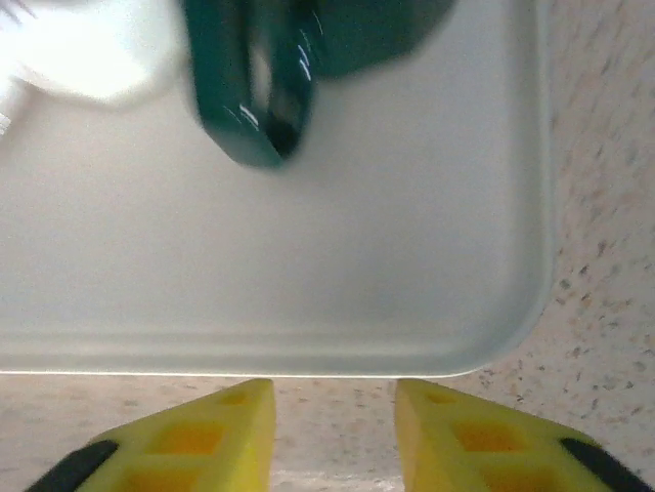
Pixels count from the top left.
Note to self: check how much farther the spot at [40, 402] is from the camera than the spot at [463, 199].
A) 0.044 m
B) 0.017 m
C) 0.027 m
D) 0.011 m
C
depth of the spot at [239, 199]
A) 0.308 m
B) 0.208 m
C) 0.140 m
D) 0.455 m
C
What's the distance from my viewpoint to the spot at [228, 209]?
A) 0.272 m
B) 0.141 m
B
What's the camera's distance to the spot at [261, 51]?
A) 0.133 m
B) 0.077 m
B
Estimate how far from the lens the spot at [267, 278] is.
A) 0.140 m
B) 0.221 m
A
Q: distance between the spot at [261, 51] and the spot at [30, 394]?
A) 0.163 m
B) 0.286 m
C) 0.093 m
A
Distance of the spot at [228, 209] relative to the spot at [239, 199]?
0.005 m.
